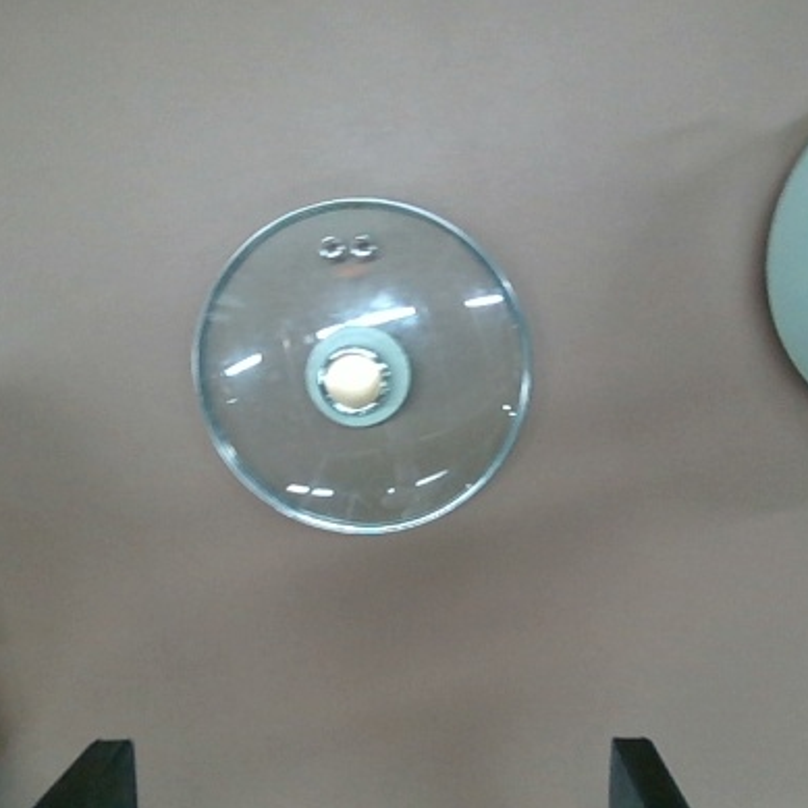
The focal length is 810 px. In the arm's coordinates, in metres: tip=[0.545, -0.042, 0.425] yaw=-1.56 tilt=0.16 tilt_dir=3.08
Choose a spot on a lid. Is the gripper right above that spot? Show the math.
Lid: pixel (362, 345)
Going straight down, the gripper lands at: (417, 394)
Offset right in the image ~ -0.037 m
Offset up in the image ~ 0.039 m
Image right, in the arm's axes = (cos(yaw), sin(yaw)) = (cos(-1.56), sin(-1.56)) = (0.011, -1.000)
Image up, in the arm's axes = (-sin(yaw), cos(yaw)) = (1.000, 0.011)
Move = offset right * image right + offset up * image up = -0.037 * (0.011, -1.000) + 0.039 * (1.000, 0.011) = (0.039, 0.037) m
Target = tip + move = (0.545, -0.042) + (0.039, 0.037) = (0.584, -0.005) m
Distance to move = sqrt(0.039**2 + 0.037**2) = 0.054 m
Lined up (within 0.02 m)? 0.054 >= 0.02, so no
